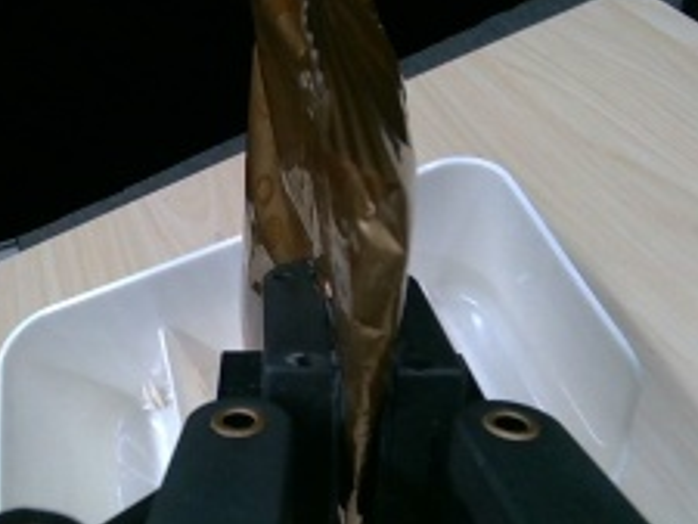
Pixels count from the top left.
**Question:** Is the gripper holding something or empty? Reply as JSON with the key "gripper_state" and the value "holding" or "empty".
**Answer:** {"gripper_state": "holding"}

**Question:** the point at x=240, y=441 or the white bin at x=553, y=299 nearer to camera
**Answer:** the point at x=240, y=441

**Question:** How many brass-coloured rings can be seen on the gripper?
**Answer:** There are two brass-coloured rings on the gripper.

**Question:** Can you see whether the point at x=494, y=345 or the point at x=609, y=150 is farther from the camera?
**Answer:** the point at x=609, y=150

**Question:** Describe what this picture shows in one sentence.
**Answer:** A black gripper holds a shiny, crinkled brown wrapper above a white plastic bin on a light wood-grain table.

**Question:** What's the depth of the point at x=522, y=147 in this frame?
**Answer:** about 43.4 centimetres

**Question:** Tell me the distance between the camera and the point at x=411, y=475.
**Answer:** about 8.2 centimetres

